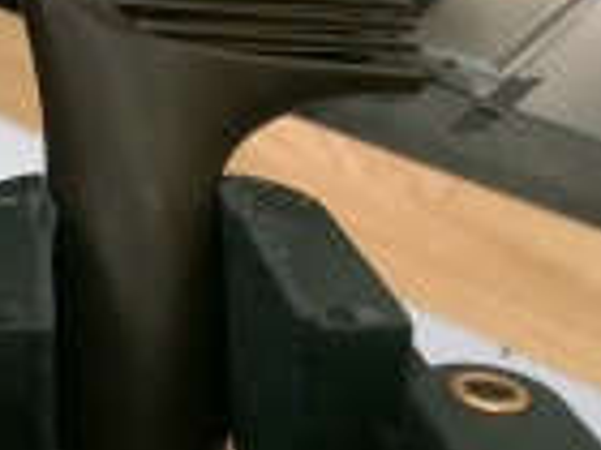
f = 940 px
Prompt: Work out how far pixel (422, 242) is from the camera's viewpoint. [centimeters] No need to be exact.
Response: 40

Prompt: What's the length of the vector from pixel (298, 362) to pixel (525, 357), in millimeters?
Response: 290

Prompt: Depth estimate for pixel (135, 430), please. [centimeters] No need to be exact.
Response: 9

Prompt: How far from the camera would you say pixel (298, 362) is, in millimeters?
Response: 77

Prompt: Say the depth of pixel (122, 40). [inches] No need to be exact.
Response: 4

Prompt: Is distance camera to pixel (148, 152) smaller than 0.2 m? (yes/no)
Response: Yes.

